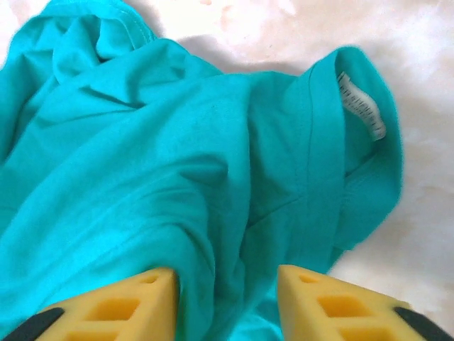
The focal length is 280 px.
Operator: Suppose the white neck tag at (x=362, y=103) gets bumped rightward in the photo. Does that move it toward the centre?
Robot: no
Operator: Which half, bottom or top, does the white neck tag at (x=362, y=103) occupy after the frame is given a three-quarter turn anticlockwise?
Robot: bottom
